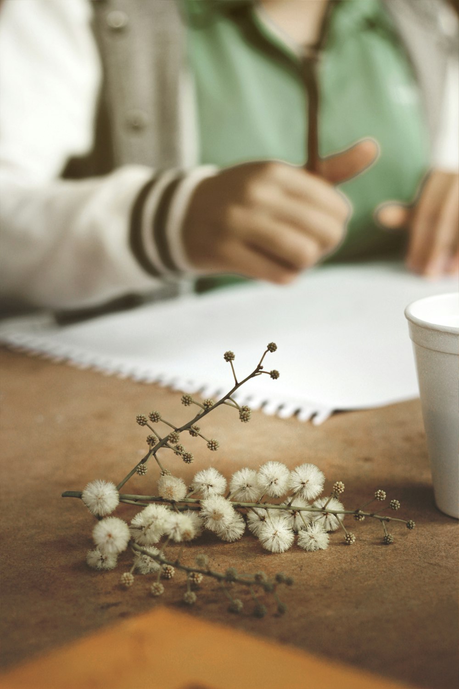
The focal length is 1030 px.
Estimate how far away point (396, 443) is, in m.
0.48
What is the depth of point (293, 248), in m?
0.66
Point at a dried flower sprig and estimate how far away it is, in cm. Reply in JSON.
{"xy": [219, 511], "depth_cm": 41.1}
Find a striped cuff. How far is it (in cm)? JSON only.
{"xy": [164, 220], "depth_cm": 68.5}
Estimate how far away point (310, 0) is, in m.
0.89
